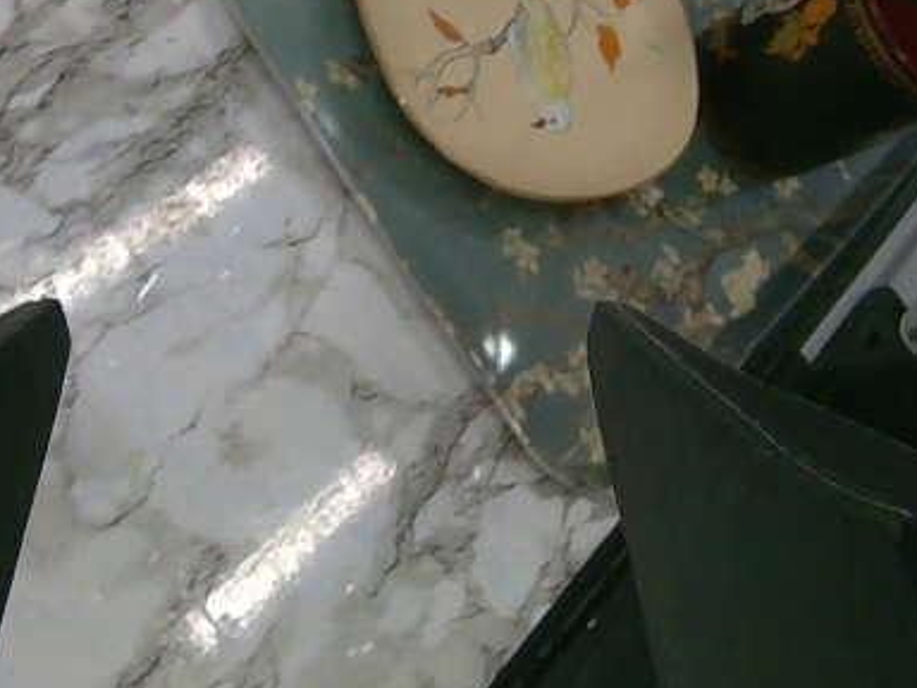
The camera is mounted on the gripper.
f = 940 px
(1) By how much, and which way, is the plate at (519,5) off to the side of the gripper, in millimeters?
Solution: Right: 86mm
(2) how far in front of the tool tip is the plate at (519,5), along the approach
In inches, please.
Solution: 12.1in
